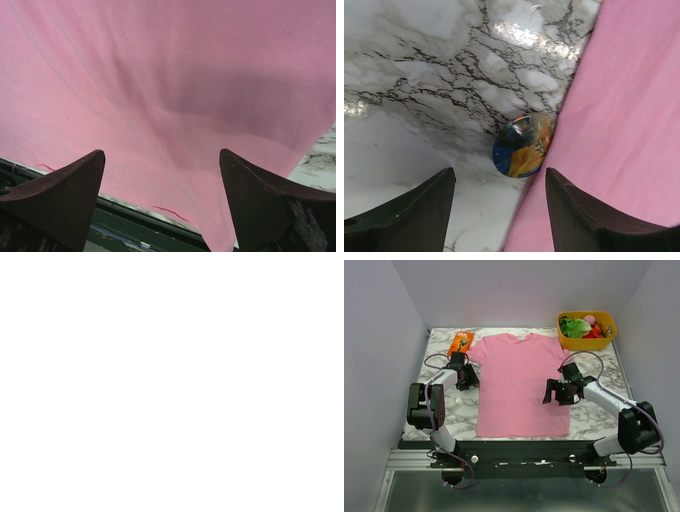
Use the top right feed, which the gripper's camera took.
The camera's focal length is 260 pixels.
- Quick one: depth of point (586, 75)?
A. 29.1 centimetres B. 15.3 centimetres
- B.
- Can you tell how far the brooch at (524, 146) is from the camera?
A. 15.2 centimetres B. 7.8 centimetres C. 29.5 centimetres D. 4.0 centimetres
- A.
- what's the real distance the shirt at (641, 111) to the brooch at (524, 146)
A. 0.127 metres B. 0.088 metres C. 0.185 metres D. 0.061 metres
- B.
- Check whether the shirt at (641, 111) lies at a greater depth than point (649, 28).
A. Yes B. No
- A.
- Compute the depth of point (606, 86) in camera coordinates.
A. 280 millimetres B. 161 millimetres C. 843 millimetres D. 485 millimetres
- B.
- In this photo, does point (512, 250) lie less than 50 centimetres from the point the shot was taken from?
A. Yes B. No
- A.
